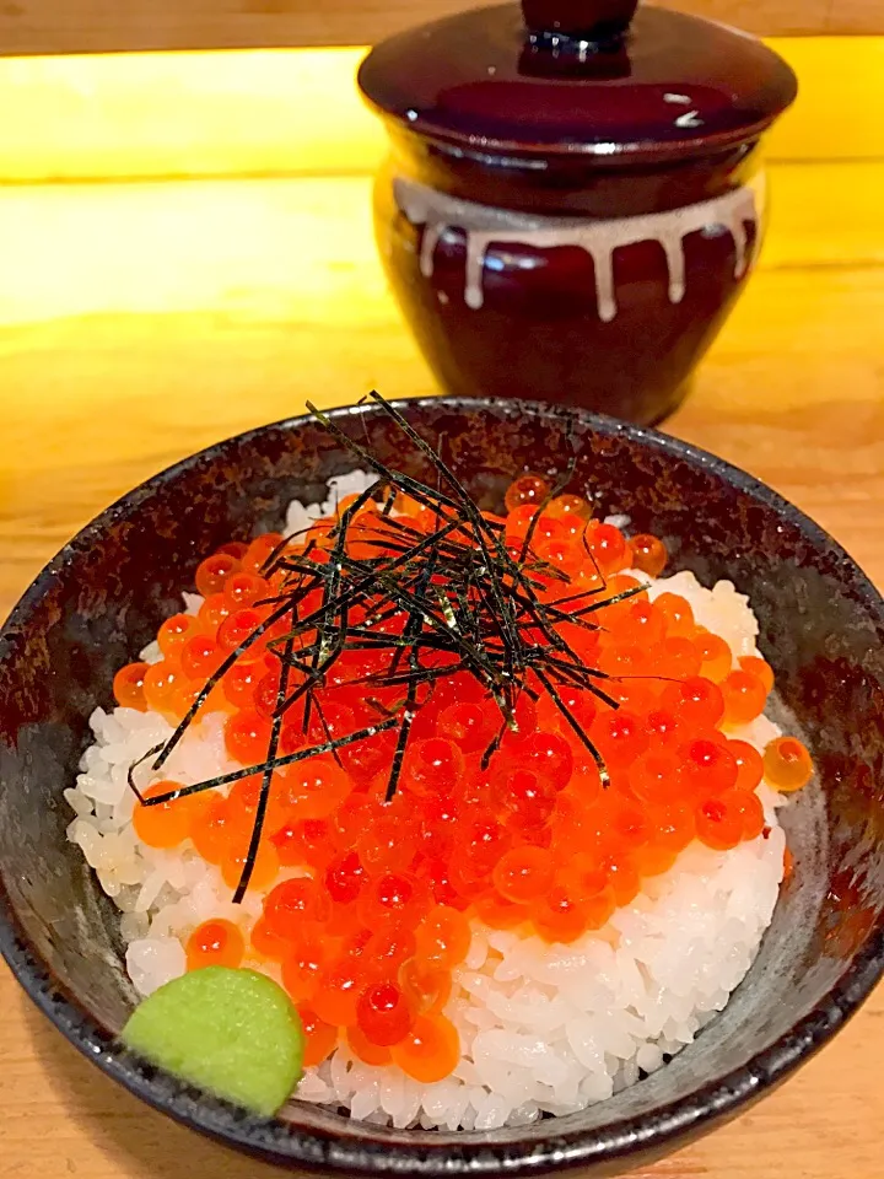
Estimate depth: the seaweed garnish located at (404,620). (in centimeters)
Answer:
Somewhere near 23.0 centimetres.
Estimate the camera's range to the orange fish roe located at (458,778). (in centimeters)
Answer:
That's 20.9 centimetres.
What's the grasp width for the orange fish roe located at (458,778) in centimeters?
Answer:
roughly 8.4 centimetres
